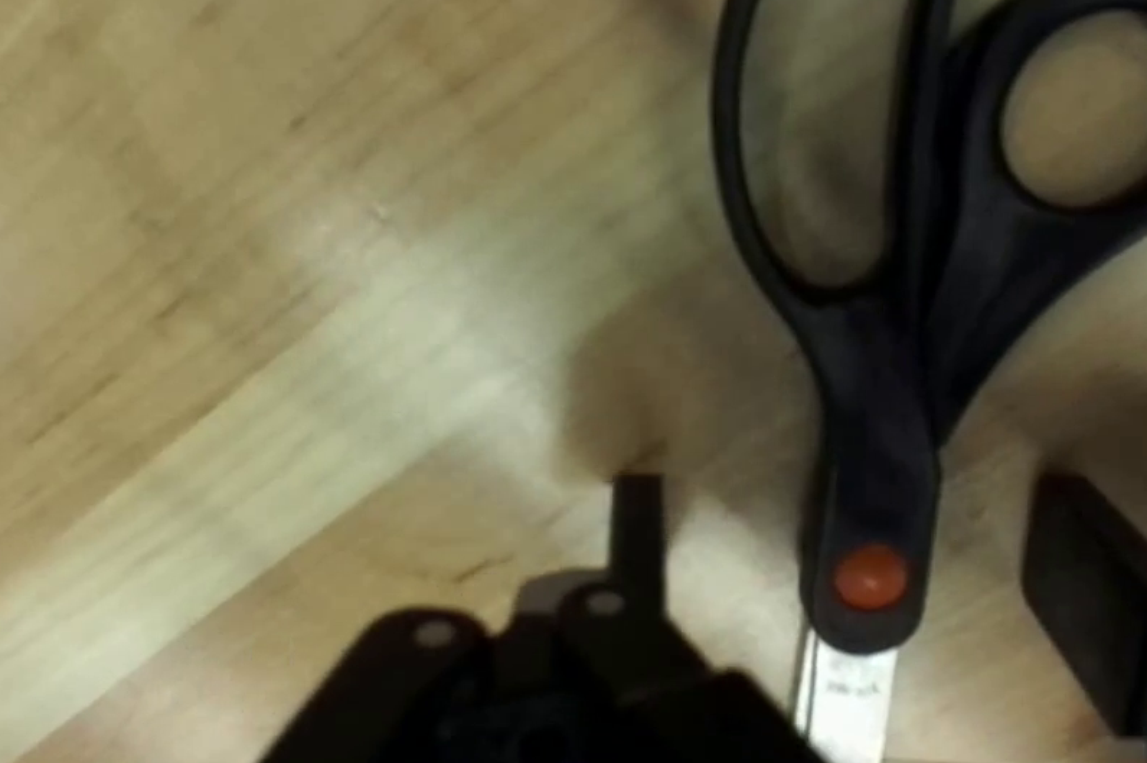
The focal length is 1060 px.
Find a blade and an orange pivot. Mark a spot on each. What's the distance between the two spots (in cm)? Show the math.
Blade: at (850, 713), depth ≈ 17.7 cm
Orange pivot: at (871, 578), depth ≈ 16.1 cm
Difference across the image ≈ 2.5 cm
Depth difference = 17.7 − 16.1 = 1.6 cm
Straight-line distance = √(difference across the image² + depth difference²) = √(2.5² + 1.6²) = 3.0 cm
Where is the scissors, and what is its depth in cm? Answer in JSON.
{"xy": [882, 409], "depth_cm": 15.4}
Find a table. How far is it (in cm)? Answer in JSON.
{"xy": [167, 380], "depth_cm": 17.7}
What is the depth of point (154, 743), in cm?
20.2
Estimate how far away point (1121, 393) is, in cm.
15.9
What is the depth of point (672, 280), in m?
0.162
